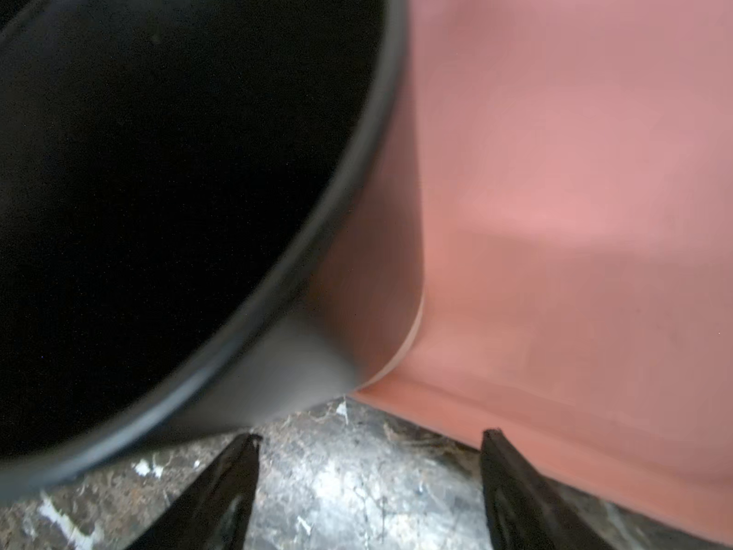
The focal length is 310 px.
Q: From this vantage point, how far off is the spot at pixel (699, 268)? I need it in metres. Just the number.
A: 0.099
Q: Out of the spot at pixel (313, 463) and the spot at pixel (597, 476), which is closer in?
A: spot at pixel (597, 476)
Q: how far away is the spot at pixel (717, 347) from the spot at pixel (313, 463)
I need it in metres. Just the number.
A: 0.152
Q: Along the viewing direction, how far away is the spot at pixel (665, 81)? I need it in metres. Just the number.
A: 0.108
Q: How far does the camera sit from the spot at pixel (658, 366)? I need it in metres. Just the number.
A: 0.100
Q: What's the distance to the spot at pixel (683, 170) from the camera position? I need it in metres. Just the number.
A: 0.103
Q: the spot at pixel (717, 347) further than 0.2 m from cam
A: No
